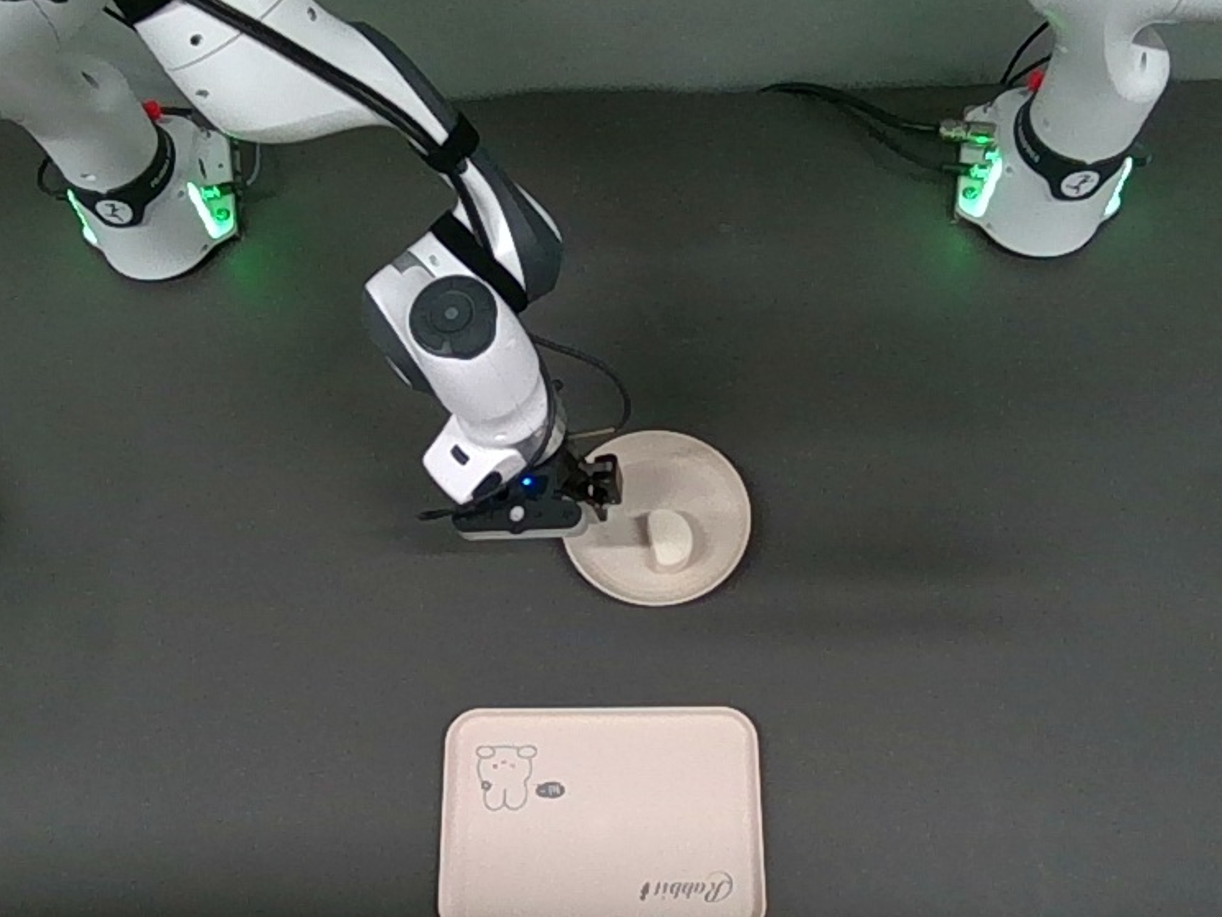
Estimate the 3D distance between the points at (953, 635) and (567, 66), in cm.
82.2
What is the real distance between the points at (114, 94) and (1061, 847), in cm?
117.2
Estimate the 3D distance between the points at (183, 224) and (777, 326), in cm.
68.6
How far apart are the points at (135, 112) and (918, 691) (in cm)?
99.5
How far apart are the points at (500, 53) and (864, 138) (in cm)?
45.1
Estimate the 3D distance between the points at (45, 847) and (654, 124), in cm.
105.4
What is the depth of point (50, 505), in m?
1.175
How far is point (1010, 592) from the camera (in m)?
1.088
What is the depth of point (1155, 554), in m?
1.094
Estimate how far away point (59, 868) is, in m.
1.034
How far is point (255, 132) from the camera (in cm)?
74.1
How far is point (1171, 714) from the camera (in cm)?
103.6
